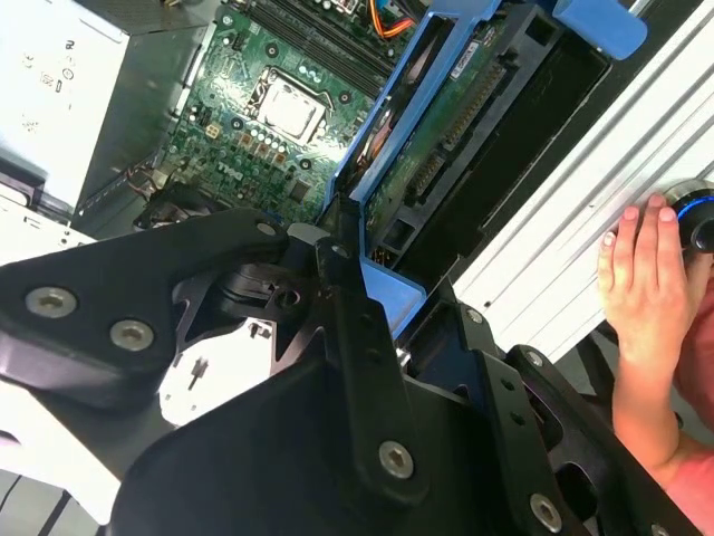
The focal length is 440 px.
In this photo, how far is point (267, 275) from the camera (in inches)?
4.35

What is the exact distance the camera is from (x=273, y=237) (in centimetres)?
11.1

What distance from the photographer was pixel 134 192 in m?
0.40

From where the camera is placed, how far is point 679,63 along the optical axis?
0.40 m

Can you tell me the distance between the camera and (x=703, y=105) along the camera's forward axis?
421mm

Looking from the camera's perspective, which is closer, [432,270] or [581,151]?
[432,270]

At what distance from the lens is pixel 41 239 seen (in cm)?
31.5

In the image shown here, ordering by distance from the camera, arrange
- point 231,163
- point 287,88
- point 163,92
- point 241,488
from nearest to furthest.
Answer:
1. point 241,488
2. point 163,92
3. point 287,88
4. point 231,163

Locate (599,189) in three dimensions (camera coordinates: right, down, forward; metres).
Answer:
(0.260, -0.080, 0.468)

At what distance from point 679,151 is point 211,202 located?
1.534ft

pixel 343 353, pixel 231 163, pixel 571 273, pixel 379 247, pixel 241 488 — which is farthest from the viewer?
pixel 571 273

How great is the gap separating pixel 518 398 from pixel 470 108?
73 millimetres

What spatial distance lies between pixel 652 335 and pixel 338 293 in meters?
0.54

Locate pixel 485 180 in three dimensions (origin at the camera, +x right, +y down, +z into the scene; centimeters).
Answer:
(3.7, -2.4, 12.5)

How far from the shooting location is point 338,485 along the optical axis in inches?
2.59

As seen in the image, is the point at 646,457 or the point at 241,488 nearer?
the point at 241,488

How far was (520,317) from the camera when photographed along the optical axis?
0.56 metres

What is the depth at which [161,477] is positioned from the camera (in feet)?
0.19

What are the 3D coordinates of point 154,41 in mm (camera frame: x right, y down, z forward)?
(-137, -151, 297)

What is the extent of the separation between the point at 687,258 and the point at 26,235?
24.24 inches

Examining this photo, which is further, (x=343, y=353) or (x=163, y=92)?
(x=163, y=92)

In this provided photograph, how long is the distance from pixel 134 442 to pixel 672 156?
21.24 inches

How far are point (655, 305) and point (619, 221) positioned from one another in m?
0.10
